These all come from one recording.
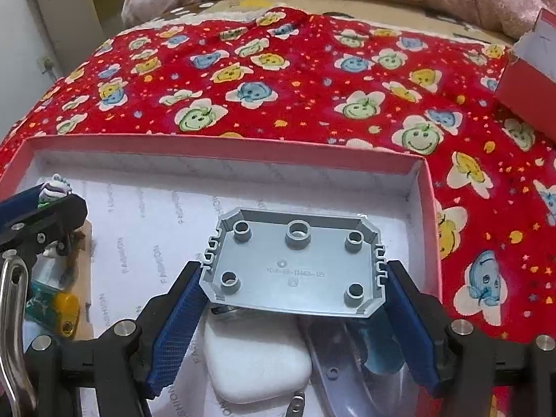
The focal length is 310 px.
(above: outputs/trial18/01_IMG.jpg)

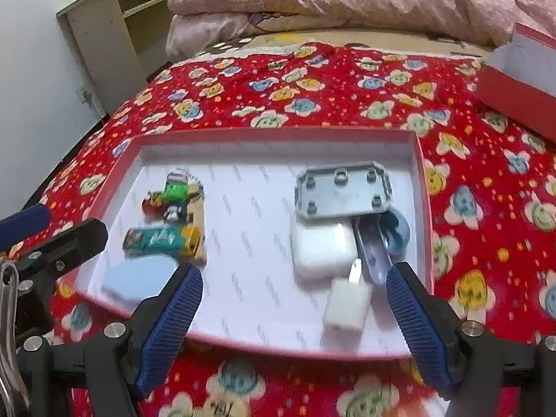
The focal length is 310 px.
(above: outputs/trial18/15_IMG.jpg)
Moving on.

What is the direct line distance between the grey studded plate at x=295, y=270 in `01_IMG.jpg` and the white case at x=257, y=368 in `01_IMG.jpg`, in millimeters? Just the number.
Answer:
42
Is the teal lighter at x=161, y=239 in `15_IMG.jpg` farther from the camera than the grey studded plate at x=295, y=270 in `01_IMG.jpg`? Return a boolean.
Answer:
True
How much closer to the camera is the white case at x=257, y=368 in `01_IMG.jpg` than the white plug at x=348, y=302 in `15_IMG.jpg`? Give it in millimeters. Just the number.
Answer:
68
